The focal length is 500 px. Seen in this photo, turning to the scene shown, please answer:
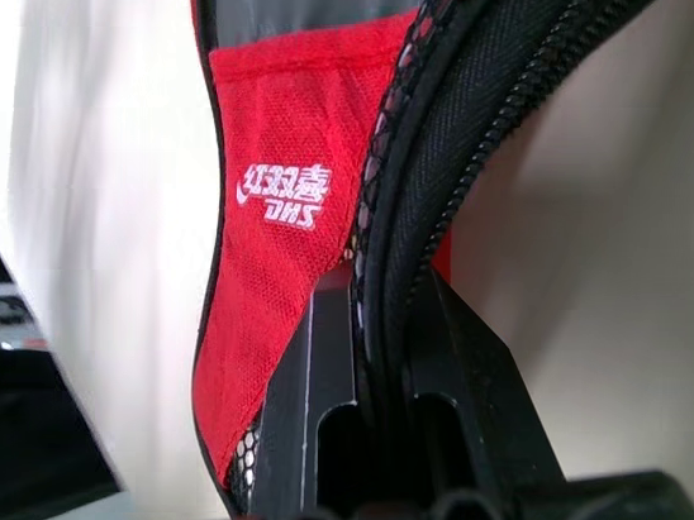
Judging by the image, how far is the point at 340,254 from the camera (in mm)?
109

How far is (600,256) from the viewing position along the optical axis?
3.67 inches

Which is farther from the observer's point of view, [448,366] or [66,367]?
[66,367]

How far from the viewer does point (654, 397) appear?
8.8 cm

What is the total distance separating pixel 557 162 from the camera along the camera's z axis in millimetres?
98

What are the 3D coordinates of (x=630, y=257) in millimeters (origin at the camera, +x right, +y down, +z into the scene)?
(51, 0, 91)

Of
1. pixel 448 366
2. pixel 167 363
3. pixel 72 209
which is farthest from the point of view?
pixel 72 209

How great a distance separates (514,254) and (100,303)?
0.230 meters

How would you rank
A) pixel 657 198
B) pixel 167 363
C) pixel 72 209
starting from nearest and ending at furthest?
pixel 657 198 → pixel 167 363 → pixel 72 209

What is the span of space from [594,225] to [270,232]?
0.236ft

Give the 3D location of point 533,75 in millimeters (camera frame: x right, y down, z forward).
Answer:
(21, -21, 57)

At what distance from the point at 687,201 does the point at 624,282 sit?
0.056 feet

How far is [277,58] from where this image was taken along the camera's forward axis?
0.129m

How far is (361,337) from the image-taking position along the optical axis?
0.220 ft

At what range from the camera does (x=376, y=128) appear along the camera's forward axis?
0.066 meters

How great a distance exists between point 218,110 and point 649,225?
12.0cm

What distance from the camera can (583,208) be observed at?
0.095m

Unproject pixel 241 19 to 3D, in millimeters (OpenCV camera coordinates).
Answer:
(-32, -73, 149)

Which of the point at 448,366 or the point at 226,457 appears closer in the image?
the point at 448,366

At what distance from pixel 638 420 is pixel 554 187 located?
0.045 meters

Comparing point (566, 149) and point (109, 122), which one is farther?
point (109, 122)

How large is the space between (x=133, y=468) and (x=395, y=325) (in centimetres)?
21.5

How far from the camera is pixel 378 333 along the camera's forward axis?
0.211 feet
